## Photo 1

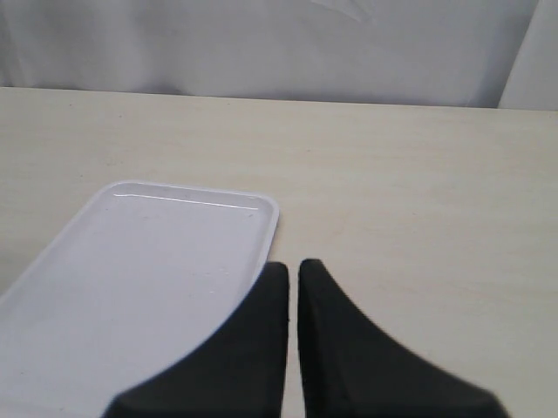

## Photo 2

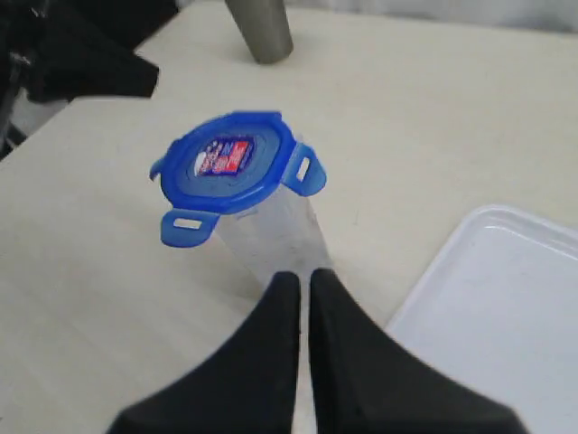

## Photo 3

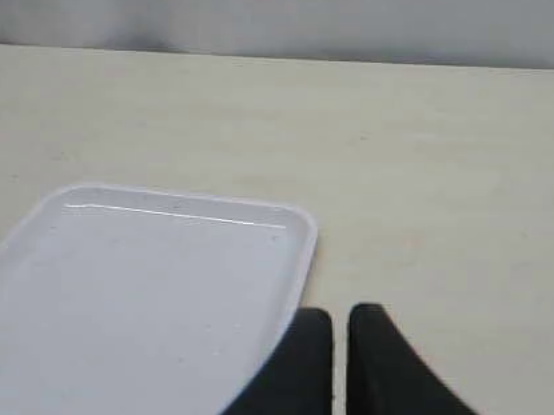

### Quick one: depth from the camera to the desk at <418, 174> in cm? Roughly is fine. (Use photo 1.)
52

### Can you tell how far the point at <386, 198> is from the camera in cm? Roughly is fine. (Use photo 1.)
48

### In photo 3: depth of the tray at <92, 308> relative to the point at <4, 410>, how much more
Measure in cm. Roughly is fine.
6

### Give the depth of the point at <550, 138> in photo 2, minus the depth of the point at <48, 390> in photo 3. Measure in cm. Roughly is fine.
9

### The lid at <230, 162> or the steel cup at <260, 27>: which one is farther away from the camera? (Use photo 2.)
steel cup

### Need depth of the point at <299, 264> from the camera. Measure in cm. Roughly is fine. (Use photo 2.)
34

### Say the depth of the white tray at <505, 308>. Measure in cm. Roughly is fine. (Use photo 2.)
35

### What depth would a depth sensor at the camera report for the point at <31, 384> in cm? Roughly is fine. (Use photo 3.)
36

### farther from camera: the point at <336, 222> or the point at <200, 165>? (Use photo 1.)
point at <200, 165>

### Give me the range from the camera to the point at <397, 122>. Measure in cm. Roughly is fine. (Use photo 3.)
59

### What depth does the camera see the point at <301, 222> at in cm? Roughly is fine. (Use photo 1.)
44

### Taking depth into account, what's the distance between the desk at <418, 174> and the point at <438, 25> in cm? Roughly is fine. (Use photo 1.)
25

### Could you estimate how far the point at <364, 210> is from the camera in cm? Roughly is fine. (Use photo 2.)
45

